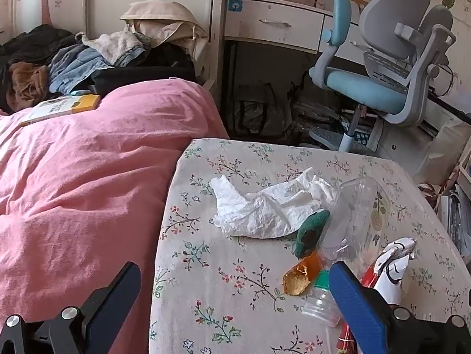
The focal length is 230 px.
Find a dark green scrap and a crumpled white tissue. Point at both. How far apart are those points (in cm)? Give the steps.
Dark green scrap: pixel (308, 232), depth ~ 24.6 cm
Crumpled white tissue: pixel (266, 210), depth ~ 27.5 cm
Offset in the image plane ~ 5.0 cm
Depth offset = 27.5 - 24.6 = 2.9 cm
Total distance = sqrt(offset in the image plane**2 + depth offset**2) = sqrt(5.0**2 + 2.9**2) = 5.8 cm
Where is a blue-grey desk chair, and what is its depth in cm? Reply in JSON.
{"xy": [379, 77], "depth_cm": 57.4}
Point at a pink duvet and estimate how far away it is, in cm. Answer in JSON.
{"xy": [45, 198], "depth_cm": 23.9}
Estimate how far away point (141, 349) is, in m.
0.20
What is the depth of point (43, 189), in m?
0.25
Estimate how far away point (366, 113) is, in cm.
125.6
